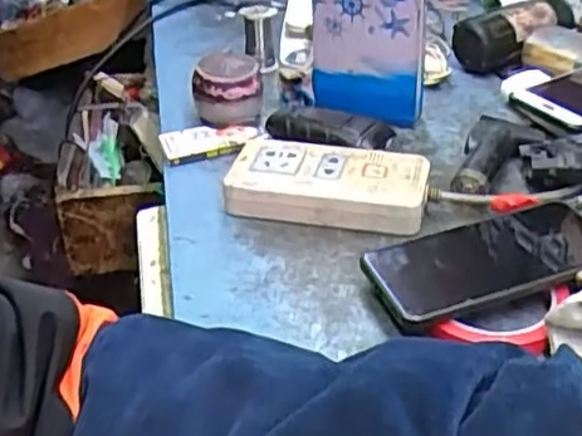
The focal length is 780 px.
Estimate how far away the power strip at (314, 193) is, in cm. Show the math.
Endpoints: (225, 174), (428, 197)
Actual size ≈ 15.4 cm
Apparent size = √((428 − 225)² + (197 − 174)²) = 204 px
Depth = focal length × actual size ÷ apparent size = 780 × 15.4 ÷ 204 = 58.9 cm
